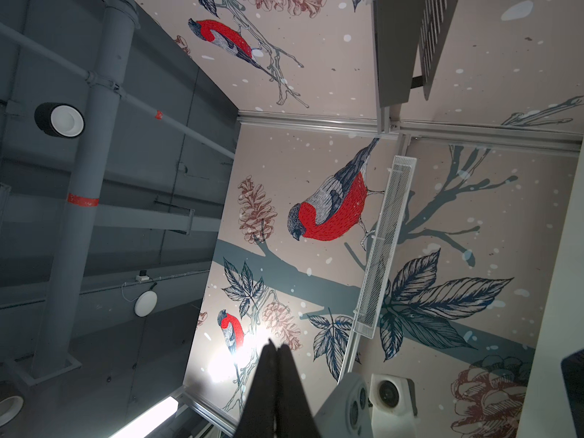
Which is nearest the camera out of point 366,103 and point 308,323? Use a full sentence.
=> In this photo, of point 366,103 and point 308,323, the one closer to the camera is point 366,103.
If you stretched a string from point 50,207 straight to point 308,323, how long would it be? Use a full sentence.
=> A straight line from point 50,207 to point 308,323 would be 74.5 inches long.
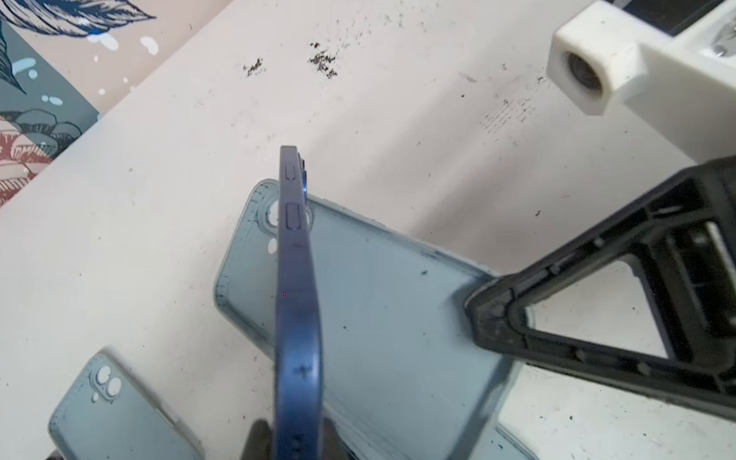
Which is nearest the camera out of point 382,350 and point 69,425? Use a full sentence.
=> In this photo, of point 382,350 and point 69,425, the one closer to the camera is point 382,350.
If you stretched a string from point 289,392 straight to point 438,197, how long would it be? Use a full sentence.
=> A straight line from point 289,392 to point 438,197 would be 13.1 inches long.
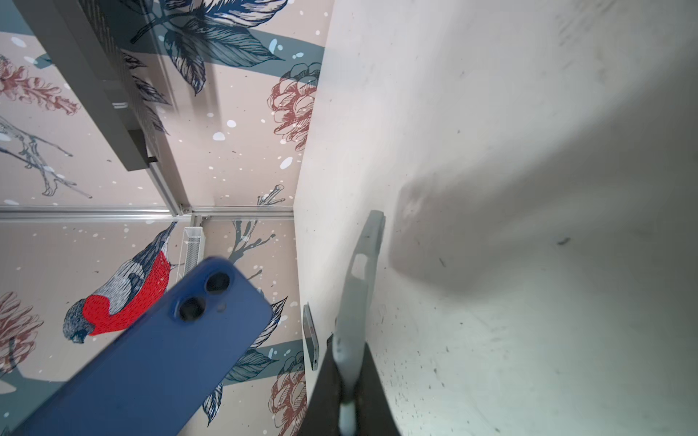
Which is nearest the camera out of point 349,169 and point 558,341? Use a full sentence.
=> In this photo, of point 349,169 and point 558,341, the one closer to the camera is point 558,341.
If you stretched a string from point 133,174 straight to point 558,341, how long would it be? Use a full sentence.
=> A straight line from point 133,174 to point 558,341 would be 38.8 inches long.
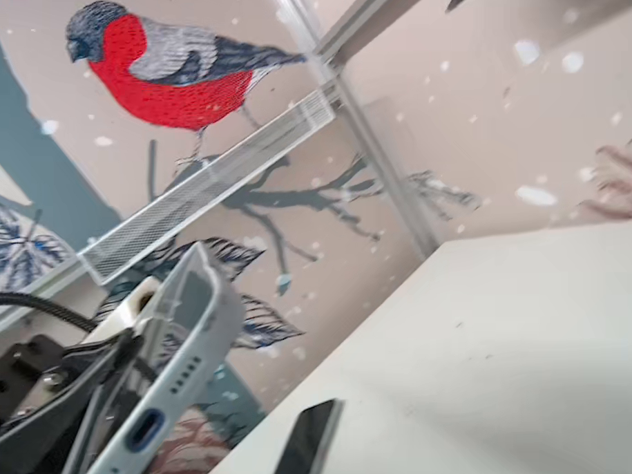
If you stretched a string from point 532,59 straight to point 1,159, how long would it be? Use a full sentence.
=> A straight line from point 532,59 to point 1,159 would be 29.7 inches long.
